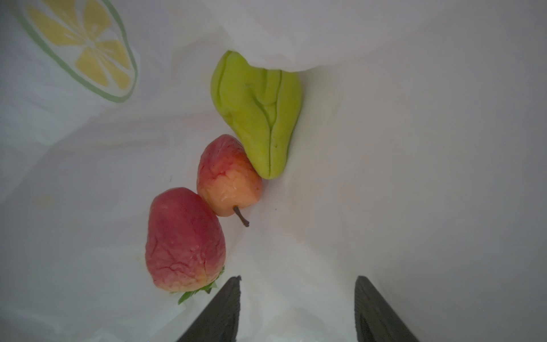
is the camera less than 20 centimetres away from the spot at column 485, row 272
yes
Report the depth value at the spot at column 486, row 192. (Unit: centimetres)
7.8 centimetres
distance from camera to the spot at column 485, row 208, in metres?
0.078 metres
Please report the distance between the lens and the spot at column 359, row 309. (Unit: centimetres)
7.8 centimetres
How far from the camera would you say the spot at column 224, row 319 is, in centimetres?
7.4 centimetres
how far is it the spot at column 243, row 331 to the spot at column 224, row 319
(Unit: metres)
0.150 metres
